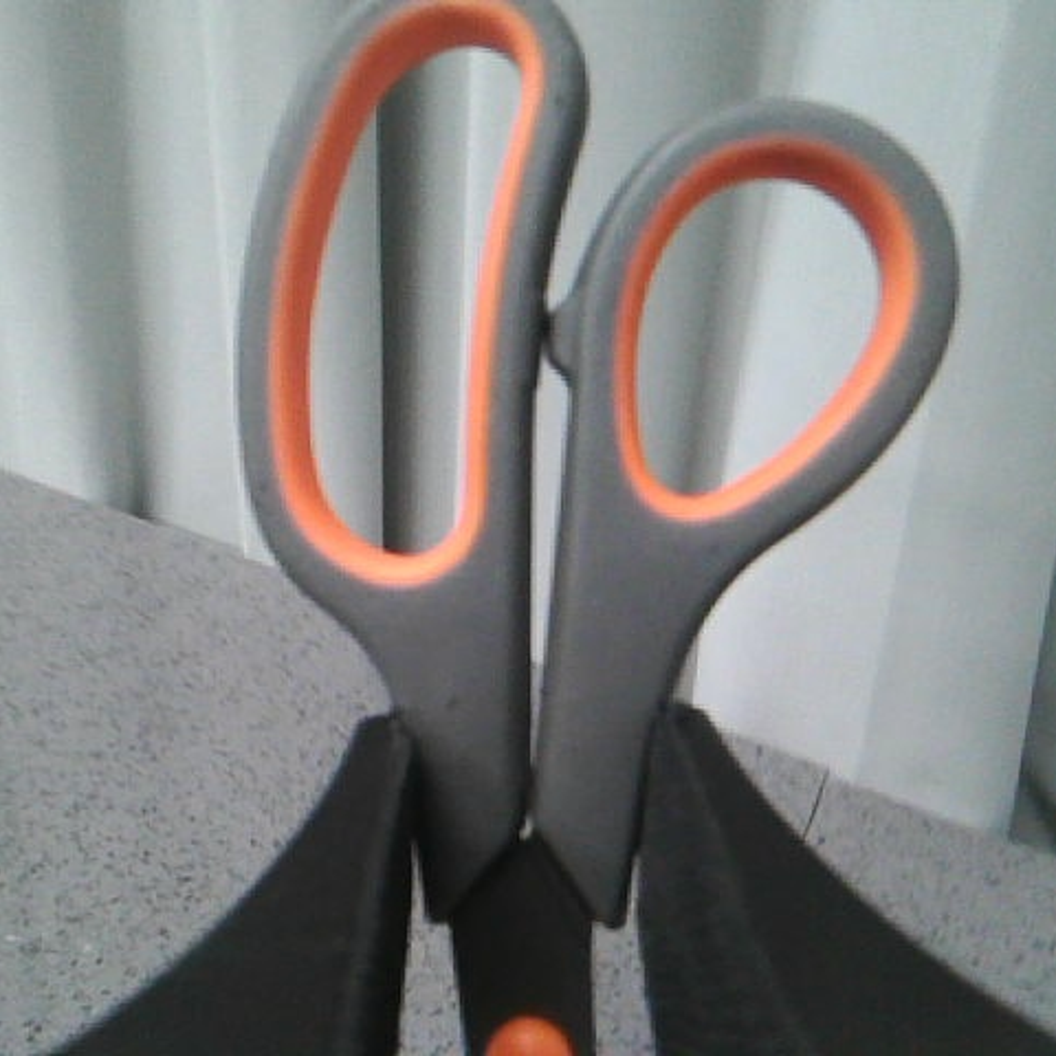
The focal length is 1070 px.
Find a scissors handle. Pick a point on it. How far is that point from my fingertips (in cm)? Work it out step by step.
Where the fingertips would meet: pixel (540, 797), depth ≈ 11.7 cm
Scissors handle: pixel (441, 617), depth ≈ 11.2 cm
Ahead = object depth - fingertip depth = 11.2 - 11.7 = -0.5 cm
Right of the fingertips ≈ -1.0 cm
Down from the fingertips ≈ -2.0 cm
Distance = √(ahead² + right² + down²) = √((-0.5)² + (-1.0)² + (-2.0)²) = 2.3 cm
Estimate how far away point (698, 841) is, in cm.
8.6
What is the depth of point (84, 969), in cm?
32.4
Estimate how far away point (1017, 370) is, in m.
0.346
